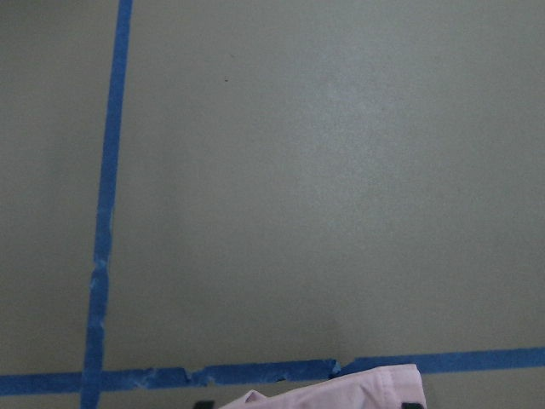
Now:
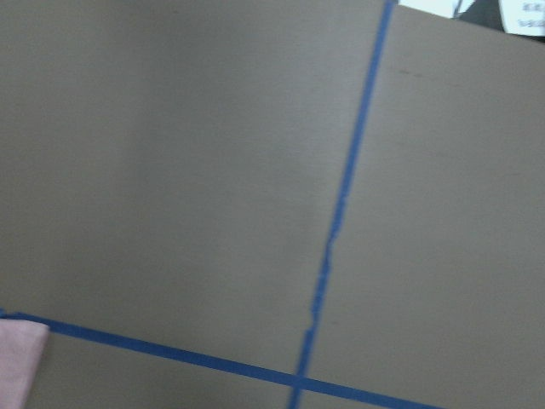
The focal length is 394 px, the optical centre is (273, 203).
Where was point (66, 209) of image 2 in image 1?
[315, 191]
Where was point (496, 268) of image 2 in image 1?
out of view
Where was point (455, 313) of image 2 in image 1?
out of view
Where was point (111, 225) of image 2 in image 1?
[385, 197]
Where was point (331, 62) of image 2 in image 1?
out of view
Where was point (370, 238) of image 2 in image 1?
out of view
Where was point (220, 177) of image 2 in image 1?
[492, 105]
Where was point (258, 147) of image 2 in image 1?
[517, 61]
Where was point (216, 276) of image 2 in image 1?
out of view
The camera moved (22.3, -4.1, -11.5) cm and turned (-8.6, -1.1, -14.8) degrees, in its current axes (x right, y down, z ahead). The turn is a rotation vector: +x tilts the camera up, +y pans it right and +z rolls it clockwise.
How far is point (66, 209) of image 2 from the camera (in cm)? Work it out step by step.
Same point in image 1: (315, 191)
Lens distortion: small
With the camera's turn undone = (315, 191) rotated by (8.6, 1.1, 14.8) degrees = (333, 144)
Disparity in x = 333 - 66 = 267 px
Pixels from centre = 333 - 273 = 60 px
Depth = (focal length · move right - pixels from centre · move ahead) / disparity = (394 · 22.3 - 60 · (-11.5)) / 267 = (8786.2 - (-690)) / 267 = 9476.2 / 267 = 35.5 cm
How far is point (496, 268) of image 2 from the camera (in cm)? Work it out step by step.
Same point in image 1: out of view, so can't triangulate
Estimated depth ≈ 37.7 cm
